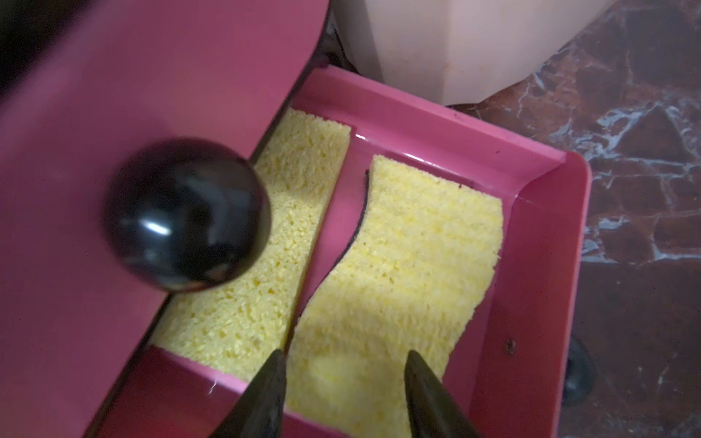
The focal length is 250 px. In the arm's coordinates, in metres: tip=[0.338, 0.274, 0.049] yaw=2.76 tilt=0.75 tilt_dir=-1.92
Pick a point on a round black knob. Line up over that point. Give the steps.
Round black knob: pixel (186, 215)
Spot straight below the gripper: (344, 359)
Error right in the image ~ -0.025 m
Error up in the image ~ 0.034 m
Image right, in the arm's axes = (cos(yaw), sin(yaw)) = (cos(2.76), sin(2.76)) = (-0.928, 0.372)
Image up, in the arm's axes = (-sin(yaw), cos(yaw)) = (-0.372, -0.928)
Move = error right * image right + error up * image up = -0.025 * (-0.928, 0.372) + 0.034 * (-0.372, -0.928) = (0.011, -0.041) m
Target = tip + move = (0.338, 0.274) + (0.011, -0.041) = (0.349, 0.233) m
Length of the move = sqrt(0.011**2 + (-0.041)**2) = 0.042 m
Lined up already (within 0.02 m)? 0.042 >= 0.02, so no
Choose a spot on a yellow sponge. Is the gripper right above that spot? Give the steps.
Yellow sponge: pixel (400, 295)
Spot straight below the gripper: (344, 359)
Error right in the image ~ 0.023 m
Error up in the image ~ 0.022 m
Image right, in the arm's axes = (cos(yaw), sin(yaw)) = (cos(2.76), sin(2.76)) = (-0.928, 0.372)
Image up, in the arm's axes = (-sin(yaw), cos(yaw)) = (-0.372, -0.928)
Move = error right * image right + error up * image up = 0.023 * (-0.928, 0.372) + 0.022 * (-0.372, -0.928) = (-0.030, -0.012) m
Target = tip + move = (0.338, 0.274) + (-0.030, -0.012) = (0.308, 0.262) m
Length of the move = sqrt((-0.030)**2 + (-0.012)**2) = 0.032 m
Lined up (within 0.02 m)? 0.032 >= 0.02, so no
